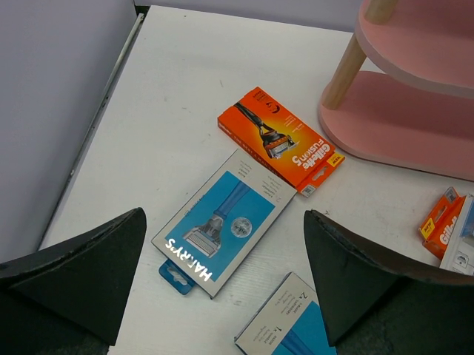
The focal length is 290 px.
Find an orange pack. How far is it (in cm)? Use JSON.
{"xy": [285, 146], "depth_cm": 46.5}
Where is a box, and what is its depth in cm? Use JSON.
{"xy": [286, 325], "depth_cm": 35.2}
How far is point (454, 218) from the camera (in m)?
0.42
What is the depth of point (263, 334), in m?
0.35
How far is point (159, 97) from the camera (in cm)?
52.8
